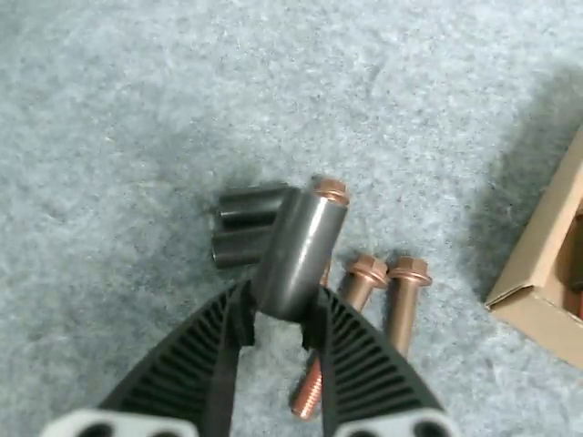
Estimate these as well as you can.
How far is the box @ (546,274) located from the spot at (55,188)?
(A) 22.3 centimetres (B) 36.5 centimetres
(A) 22.3 centimetres
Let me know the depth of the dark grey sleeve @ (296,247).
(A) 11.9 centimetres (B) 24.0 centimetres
(A) 11.9 centimetres
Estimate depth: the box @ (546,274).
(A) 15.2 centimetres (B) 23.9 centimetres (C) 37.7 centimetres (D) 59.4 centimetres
(A) 15.2 centimetres
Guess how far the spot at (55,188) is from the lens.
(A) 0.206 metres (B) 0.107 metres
(A) 0.206 metres
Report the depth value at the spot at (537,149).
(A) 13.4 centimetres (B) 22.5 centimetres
(B) 22.5 centimetres
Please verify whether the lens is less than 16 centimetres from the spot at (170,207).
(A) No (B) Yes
(A) No
